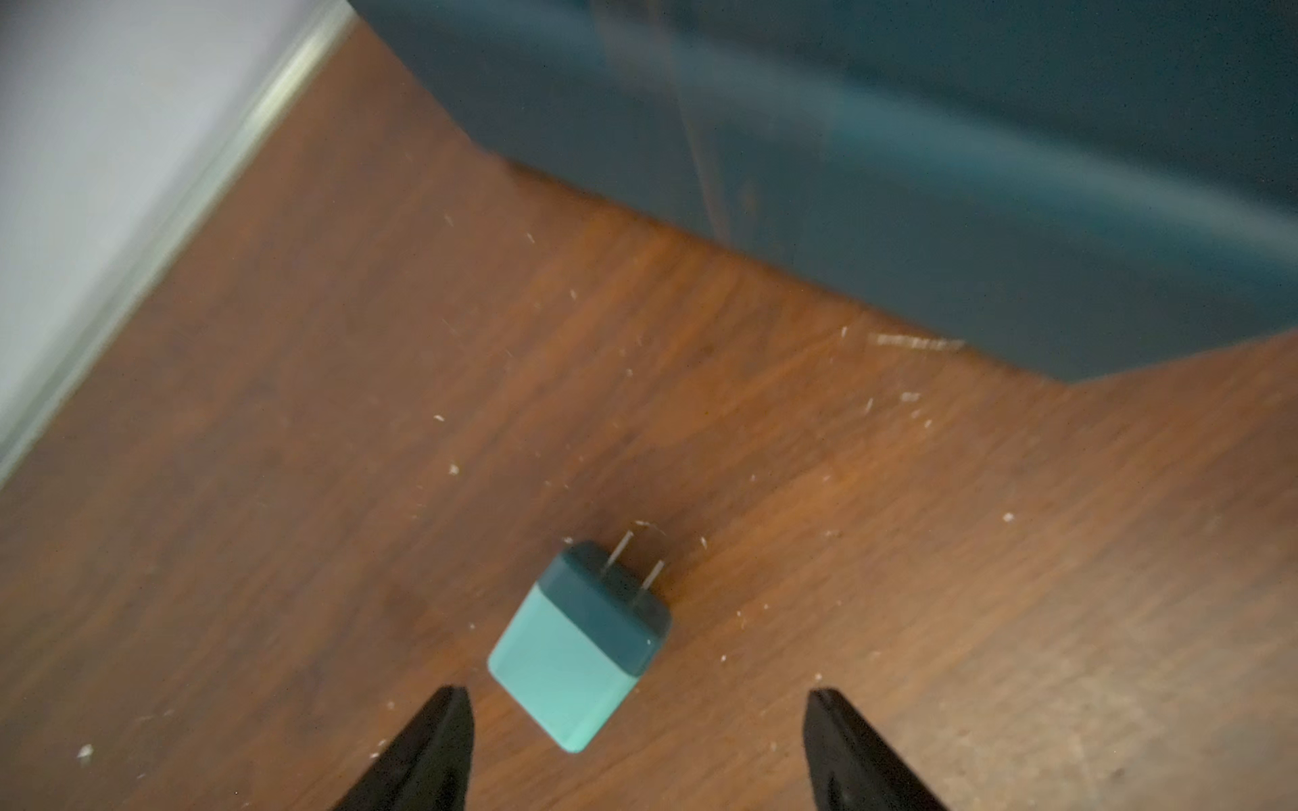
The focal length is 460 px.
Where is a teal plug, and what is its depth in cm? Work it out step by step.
Pixel: (588, 629)
Edges: (531, 588), (641, 675)
Apparent size = sqrt((641 - 531)^2 + (675 - 588)^2) = 140 px
Physical size ≈ 4.0 cm
Depth = focal length * physical size / apparent size = 460 * 4.0 / 140 = 13.1 cm
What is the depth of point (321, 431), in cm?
19.1
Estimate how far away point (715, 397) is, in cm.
15.3
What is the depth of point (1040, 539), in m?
0.130
